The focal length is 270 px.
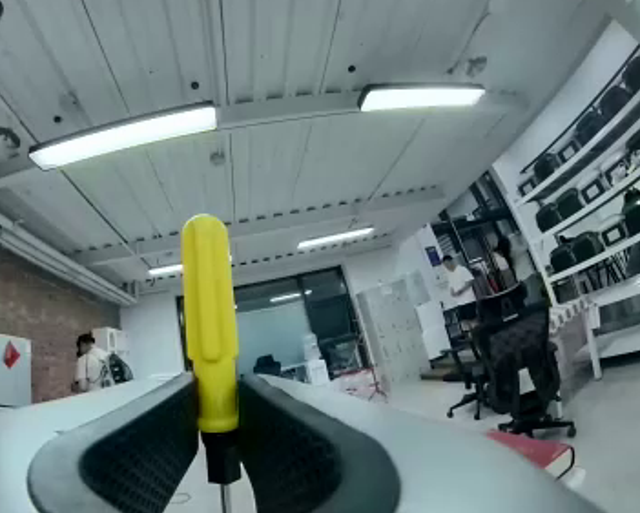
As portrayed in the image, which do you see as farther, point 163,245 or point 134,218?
point 163,245

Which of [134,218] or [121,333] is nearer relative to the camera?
[134,218]

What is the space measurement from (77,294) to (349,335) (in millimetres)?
4756

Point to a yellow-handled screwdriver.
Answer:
(210, 329)

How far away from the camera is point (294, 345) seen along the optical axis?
16.247 ft

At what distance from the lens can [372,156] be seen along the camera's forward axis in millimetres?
3199

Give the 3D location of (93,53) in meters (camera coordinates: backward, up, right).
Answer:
(-0.993, 1.222, -1.214)

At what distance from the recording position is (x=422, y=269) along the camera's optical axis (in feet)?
19.267

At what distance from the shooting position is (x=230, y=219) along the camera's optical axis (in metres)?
3.497

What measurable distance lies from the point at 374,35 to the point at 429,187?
10.373ft

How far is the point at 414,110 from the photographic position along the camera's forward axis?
8.751ft

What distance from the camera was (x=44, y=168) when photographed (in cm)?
111.3

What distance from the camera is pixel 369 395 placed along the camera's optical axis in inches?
183.97

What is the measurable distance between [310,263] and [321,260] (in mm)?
221

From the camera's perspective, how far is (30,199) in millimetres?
1661

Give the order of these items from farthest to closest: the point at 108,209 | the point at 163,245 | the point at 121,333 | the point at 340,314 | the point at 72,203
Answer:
the point at 340,314
the point at 121,333
the point at 163,245
the point at 108,209
the point at 72,203

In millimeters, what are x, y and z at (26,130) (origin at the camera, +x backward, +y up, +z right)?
(-1101, 935, -2017)

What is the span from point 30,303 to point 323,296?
476.6 centimetres
